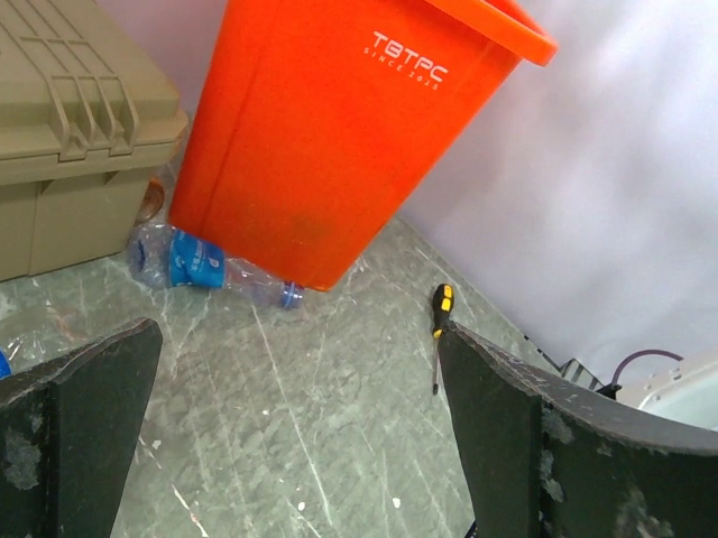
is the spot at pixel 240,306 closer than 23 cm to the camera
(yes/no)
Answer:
no
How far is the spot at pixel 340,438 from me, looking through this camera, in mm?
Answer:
I'd estimate 507 mm.
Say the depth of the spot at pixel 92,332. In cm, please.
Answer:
About 44.1 cm.
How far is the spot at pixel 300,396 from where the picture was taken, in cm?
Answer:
Approximately 51.5 cm.
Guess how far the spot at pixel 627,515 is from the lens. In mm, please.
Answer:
64 mm or so.
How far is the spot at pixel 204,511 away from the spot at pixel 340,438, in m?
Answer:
It's about 0.162 m.
